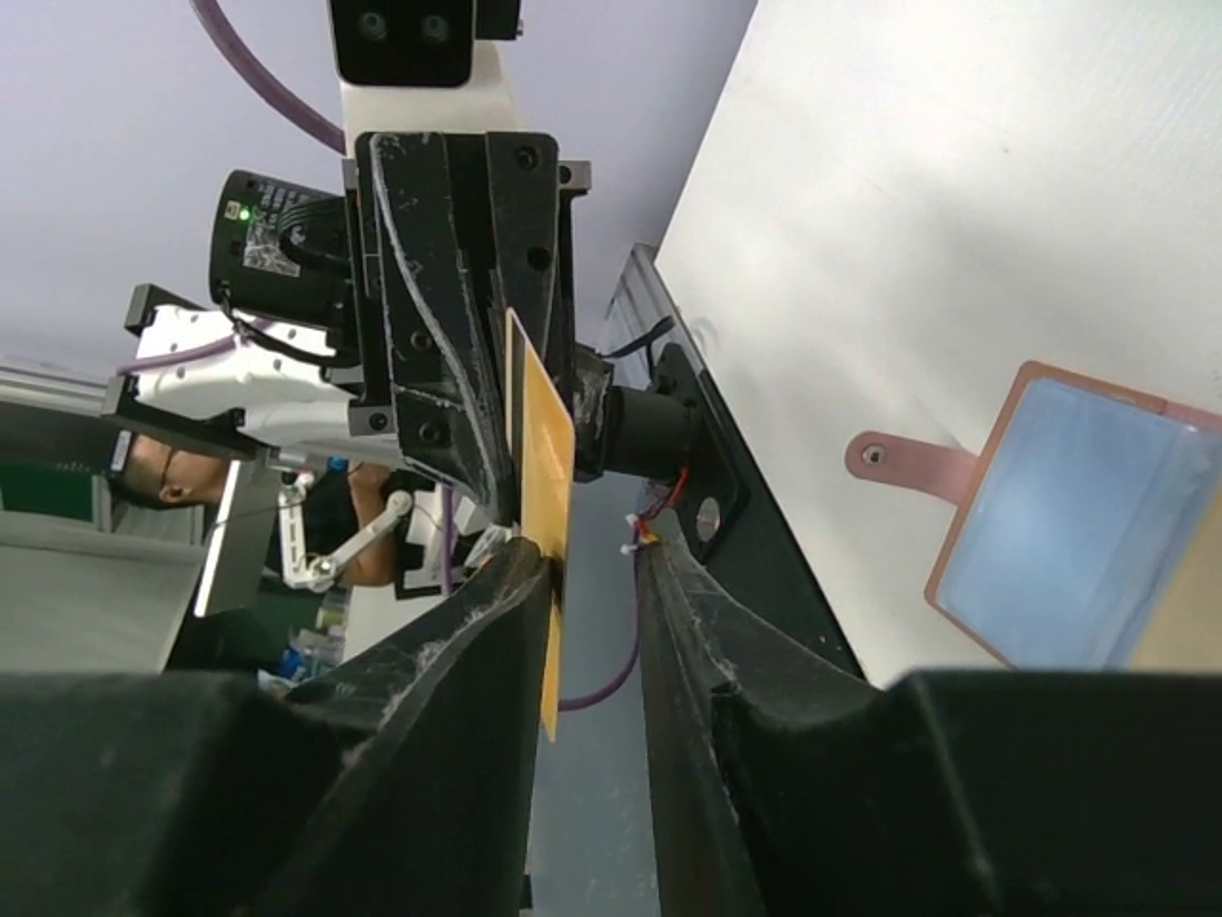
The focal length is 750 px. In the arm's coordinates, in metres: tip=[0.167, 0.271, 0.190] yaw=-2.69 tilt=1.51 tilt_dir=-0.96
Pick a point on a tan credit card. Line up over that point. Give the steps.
Tan credit card: at (537, 419)
Spot straight below the gripper: (1198, 643)
Gap right in the image ≈ 0.012 m, after correcting for the viewing angle (in raw pixels, the point is left of the landing spot)
Gap up in the image ≈ 0.018 m
Image right, in the arm's axes = (cos(yaw), sin(yaw)) = (cos(-2.69), sin(-2.69)) = (-0.900, -0.436)
Image up, in the arm's axes = (-sin(yaw), cos(yaw)) = (0.436, -0.900)
Move = gap right × image right + gap up × image up = 0.012 × (-0.900, -0.436) + 0.018 × (0.436, -0.900) = (-0.003, -0.021) m
Target = tip + move = (0.167, 0.271) + (-0.003, -0.021) = (0.164, 0.250) m
Length of the move = √((-0.003)² + (-0.021)²) = 0.021 m
Already lined up (within 0.02 m)? 0.021 ≥ 0.02, so no
